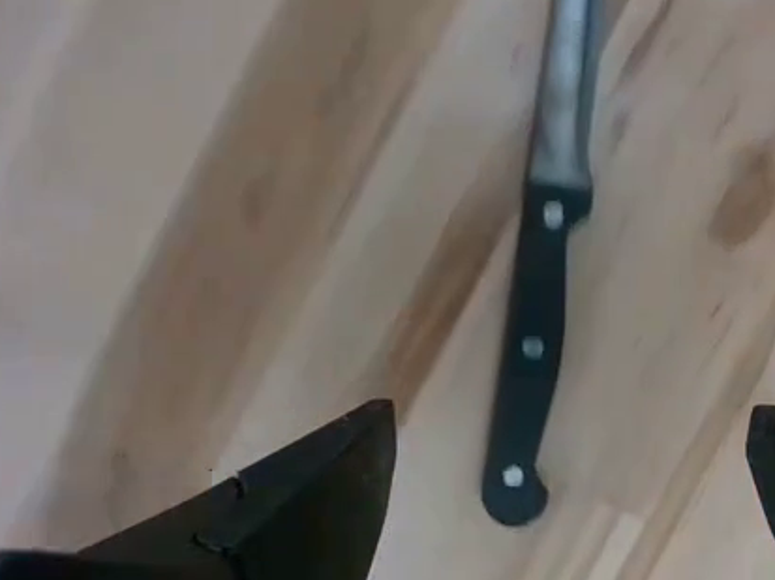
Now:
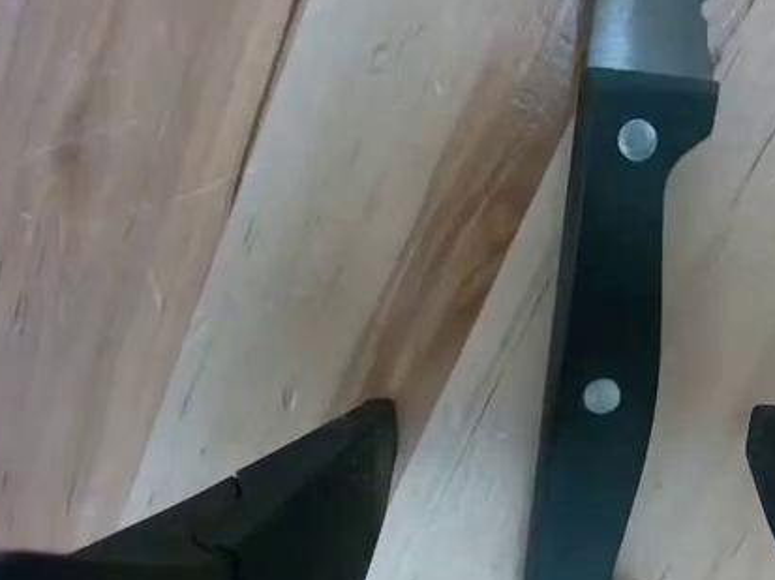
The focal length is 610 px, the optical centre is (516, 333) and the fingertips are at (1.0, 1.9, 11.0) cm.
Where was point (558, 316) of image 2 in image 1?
[508, 309]
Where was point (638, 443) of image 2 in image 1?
[551, 375]
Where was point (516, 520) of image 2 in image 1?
[480, 437]
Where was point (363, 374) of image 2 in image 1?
[387, 353]
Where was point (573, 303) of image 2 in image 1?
[516, 299]
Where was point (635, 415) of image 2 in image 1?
[549, 359]
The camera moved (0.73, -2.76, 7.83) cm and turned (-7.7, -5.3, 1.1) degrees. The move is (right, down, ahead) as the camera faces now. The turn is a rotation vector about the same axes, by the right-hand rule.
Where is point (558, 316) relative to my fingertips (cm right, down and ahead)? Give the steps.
In image 1: (508, 309)
Lens distortion: small
Corrected for the turn = (508, 309) rotated by (7.7, 5.3, -1.1) degrees = (564, 225)
Parallax in y = 225 - 316 = -91 px
Pixels from centre = 225 - 333 = -108 px
Depth = (focal length * move down - pixels from centre * move ahead) / parallax = (610 * (-2.76) - (-108) * 7.83) / (-91) = (-1683.6 - (-845.64)) / (-91) = -837.96 / (-91) = 9.2 cm
Right of the camera = (x - centre x) * depth / focal length = (558 - 516) * 9.2 / 610 = 0.6 cm
Down from the camera = (y - centre y) * depth / focal length = (316 - 333) * 9.2 / 610 = -0.3 cm
From the fingertips = (right, down, depth) - fingertips = (0.6, -0.3, 9.2) - (1.0, 1.9, 11.0) = (-0.4, -2.2, -1.8) cm
Would the fingertips close on that exact spot? no
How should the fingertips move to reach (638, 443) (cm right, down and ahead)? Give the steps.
In image 1: (551, 375)
Lens distortion: small
Corrected for the turn = (551, 375) rotated by (7.7, 5.3, -1.1) degrees = (608, 292)
Parallax in y = 292 - 443 = -151 px
Pixels from centre = 292 - 333 = -41 px
Depth = (focal length * move down - pixels from centre * move ahead) / parallax = (610 * (-2.76) - (-41) * 7.83) / (-151) = (-1683.6 - (-321.03)) / (-151) = -1362.57 / (-151) = 9.0 cm
Right of the camera = (x - centre x) * depth / focal length = (638 - 516) * 9.0 / 610 = 1.8 cm
Down from the camera = (y - centre y) * depth / focal length = (443 - 333) * 9.0 / 610 = 1.6 cm
From the fingertips = (right, down, depth) - fingertips = (1.8, 1.6, 9.0) - (1.0, 1.9, 11.0) = (0.8, -0.3, -2.0) cm
Would the fingertips close on that exact spot? yes
